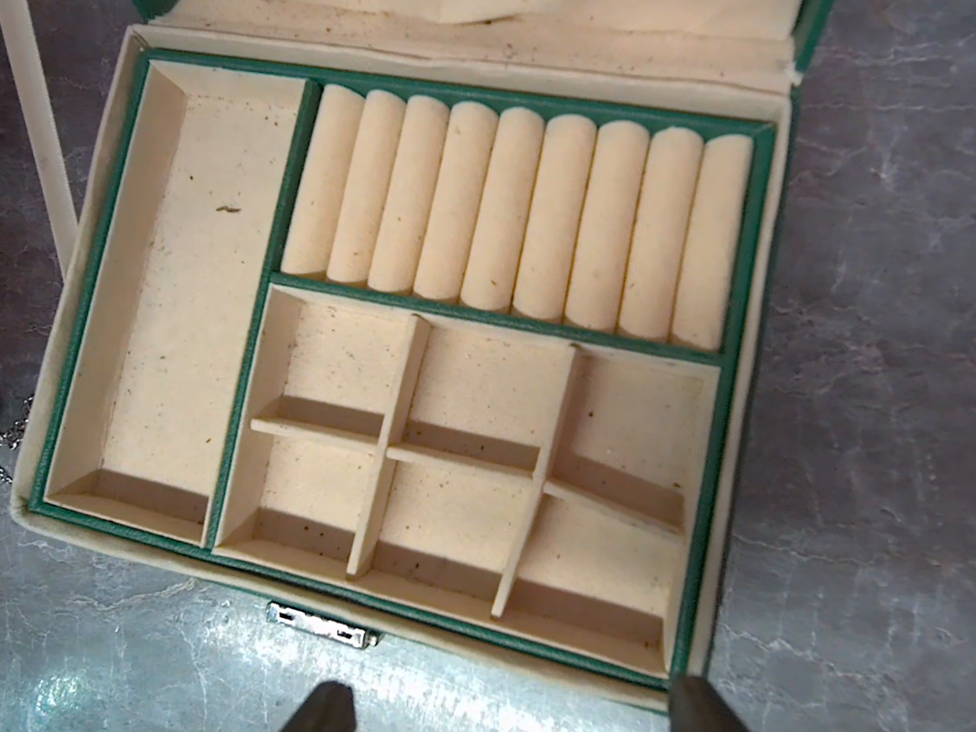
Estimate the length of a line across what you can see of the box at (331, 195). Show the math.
True size ≈ 22.7 cm
Opposite edges: (97, 145), (764, 290)
Apparent size = sqrt((764 - 97)^2 + (290 - 145)^2) = 683 px
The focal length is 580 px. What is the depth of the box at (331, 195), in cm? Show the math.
Depth = focal length * true size / apparent size = 580 * 22.7 / 683 = 19.3 cm
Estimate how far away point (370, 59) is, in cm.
19.1
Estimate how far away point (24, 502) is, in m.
0.194
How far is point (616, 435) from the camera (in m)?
0.185
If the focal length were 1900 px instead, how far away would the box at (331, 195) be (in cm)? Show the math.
Depth = focal length * true size / apparent size = 1900 * 22.7 / 683 = 63.1 cm
